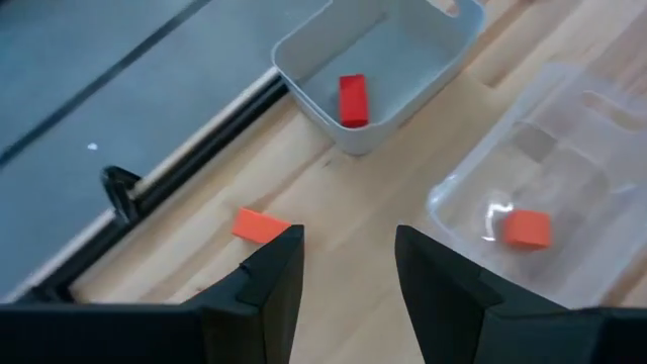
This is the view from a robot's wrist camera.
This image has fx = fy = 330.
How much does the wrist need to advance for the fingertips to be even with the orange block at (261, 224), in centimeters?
The fingertips would draw level with the orange block at (261, 224) after a forward move of 20.6 centimeters.
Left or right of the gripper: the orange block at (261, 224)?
For alignment with the orange block at (261, 224), the direction of travel is left.
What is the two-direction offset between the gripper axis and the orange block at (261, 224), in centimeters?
The in-plane displacement from the gripper axis to the orange block at (261, 224) amounts to 7.7 centimeters left and 9.8 centimeters down.
